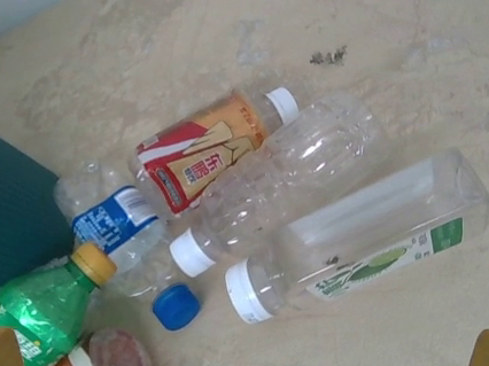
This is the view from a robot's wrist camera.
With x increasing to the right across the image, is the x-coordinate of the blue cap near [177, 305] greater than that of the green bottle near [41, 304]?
Yes.
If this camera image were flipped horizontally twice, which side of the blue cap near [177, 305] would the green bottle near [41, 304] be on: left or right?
Left.
